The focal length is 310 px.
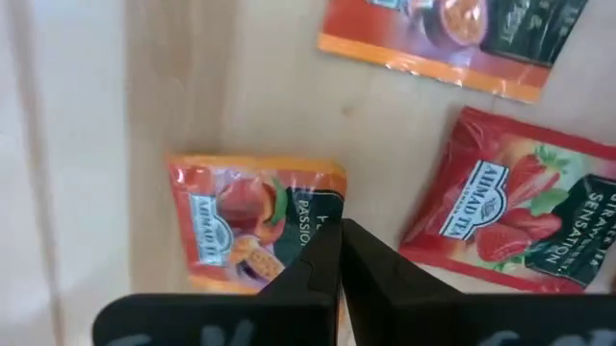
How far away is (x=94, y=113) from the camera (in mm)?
123

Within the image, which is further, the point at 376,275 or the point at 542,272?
the point at 542,272

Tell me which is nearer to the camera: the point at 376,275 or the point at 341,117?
the point at 376,275

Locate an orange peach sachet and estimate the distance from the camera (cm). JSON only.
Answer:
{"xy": [249, 226], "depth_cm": 11.8}

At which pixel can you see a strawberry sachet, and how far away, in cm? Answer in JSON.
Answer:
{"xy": [509, 208], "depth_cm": 11.5}

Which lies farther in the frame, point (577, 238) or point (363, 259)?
point (577, 238)

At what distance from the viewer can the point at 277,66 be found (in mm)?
111

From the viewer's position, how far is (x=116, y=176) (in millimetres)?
131

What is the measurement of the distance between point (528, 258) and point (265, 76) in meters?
0.124

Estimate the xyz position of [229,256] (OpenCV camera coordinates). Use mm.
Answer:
(-32, 32, 124)

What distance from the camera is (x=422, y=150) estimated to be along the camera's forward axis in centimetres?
11.5

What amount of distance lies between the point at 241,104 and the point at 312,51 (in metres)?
0.032

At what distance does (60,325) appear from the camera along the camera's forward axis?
0.165 meters

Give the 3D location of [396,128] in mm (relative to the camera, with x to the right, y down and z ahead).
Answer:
(31, -17, 113)

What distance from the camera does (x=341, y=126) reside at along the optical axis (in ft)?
0.379

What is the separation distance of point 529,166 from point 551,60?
0.036m

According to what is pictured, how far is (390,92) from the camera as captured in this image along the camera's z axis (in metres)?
0.109

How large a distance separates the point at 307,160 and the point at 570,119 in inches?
3.65

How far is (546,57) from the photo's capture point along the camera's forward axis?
0.330 feet
